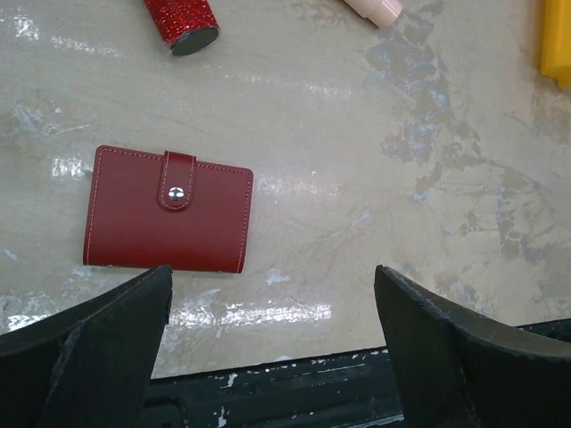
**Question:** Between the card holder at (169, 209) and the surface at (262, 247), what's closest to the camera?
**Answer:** the card holder at (169, 209)

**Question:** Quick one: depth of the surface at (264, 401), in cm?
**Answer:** 27.4 centimeters

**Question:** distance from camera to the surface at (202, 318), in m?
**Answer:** 0.259 meters

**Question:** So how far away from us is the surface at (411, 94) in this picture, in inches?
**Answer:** 13.0 inches

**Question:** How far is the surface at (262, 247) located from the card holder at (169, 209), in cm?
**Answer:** 8.0 centimeters

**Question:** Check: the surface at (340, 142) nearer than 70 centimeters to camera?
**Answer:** yes

